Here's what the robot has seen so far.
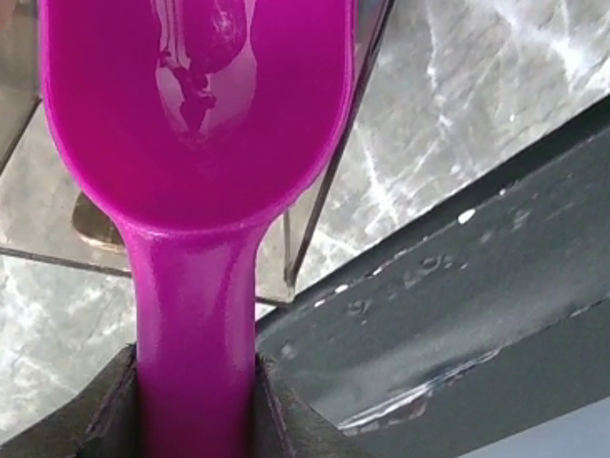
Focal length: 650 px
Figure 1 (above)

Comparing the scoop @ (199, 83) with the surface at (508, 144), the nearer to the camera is the scoop @ (199, 83).
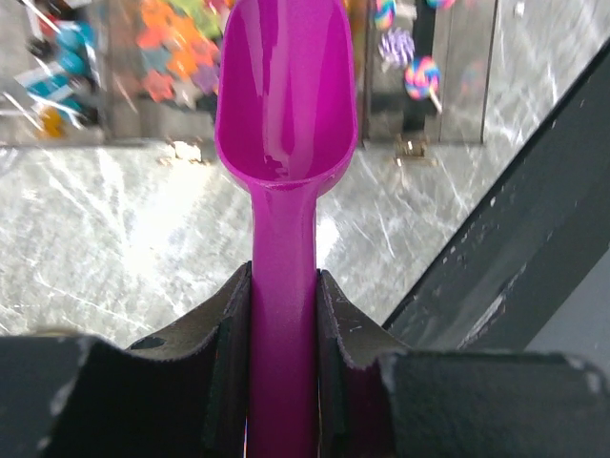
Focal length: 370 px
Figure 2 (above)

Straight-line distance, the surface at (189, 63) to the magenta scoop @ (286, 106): 14.1cm.
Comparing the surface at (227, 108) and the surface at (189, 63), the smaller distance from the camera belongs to the surface at (227, 108).
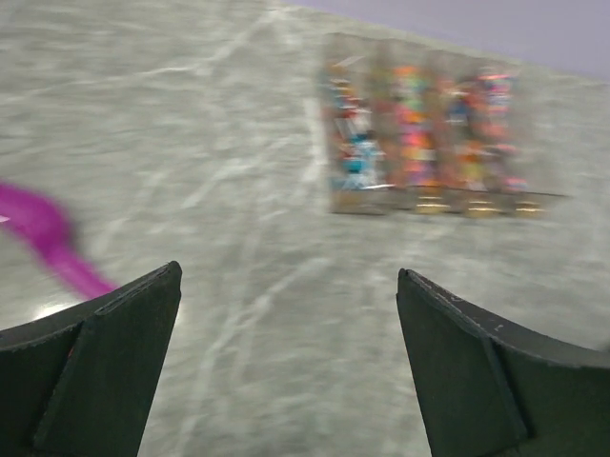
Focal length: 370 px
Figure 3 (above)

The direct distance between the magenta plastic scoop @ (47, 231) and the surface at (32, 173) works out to 9.6cm.
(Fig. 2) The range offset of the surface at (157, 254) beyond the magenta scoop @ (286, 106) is 13.5cm.
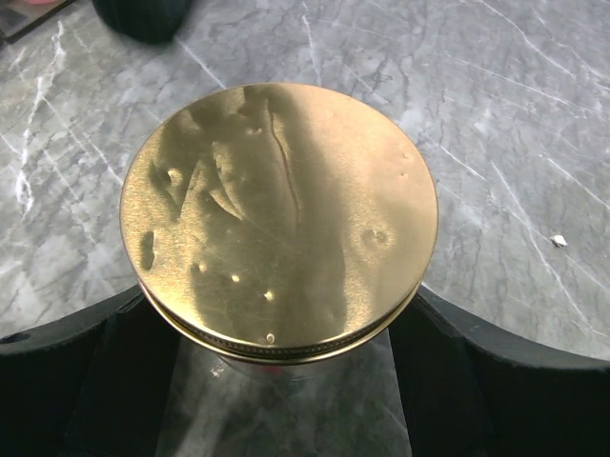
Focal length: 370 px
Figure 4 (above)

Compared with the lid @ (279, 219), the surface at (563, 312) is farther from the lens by 8.2cm.
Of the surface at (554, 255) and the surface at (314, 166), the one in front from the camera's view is the surface at (314, 166).
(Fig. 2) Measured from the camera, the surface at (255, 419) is 11.5cm away.
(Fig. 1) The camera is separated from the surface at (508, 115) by 20.0cm.
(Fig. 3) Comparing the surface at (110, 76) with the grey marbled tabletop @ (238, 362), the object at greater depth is the surface at (110, 76).
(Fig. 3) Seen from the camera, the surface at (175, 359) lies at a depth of 34.6cm.
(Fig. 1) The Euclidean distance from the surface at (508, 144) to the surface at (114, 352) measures 17.6cm.
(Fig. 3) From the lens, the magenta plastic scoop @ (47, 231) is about 30.7cm away.
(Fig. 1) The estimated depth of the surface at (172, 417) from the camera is 11.9cm.
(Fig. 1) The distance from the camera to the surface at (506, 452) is 30.4cm.
